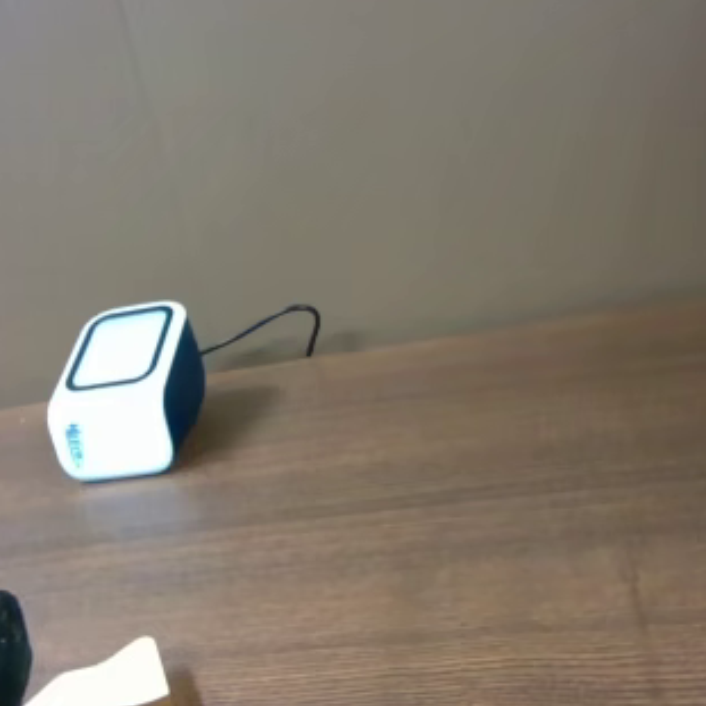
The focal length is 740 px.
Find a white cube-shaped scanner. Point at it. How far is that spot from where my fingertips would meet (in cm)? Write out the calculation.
Where the fingertips would meet: pixel (379, 629), depth ≈ 9.5 cm
White cube-shaped scanner: pixel (123, 409), depth ≈ 50.1 cm
Ahead = object depth − fingertip depth = 50.1 − 9.5 = 40.6 cm
Right of the fingertips ≈ -17.5 cm
Down from the fingertips ≈ 0.0 cm
Distance = √(ahead² + right² + down²) = √(40.6² + (-17.5)² + 0.0²) = 44.2 cm
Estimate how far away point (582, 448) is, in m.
0.445
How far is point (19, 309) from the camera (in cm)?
65.7
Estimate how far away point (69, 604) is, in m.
0.411
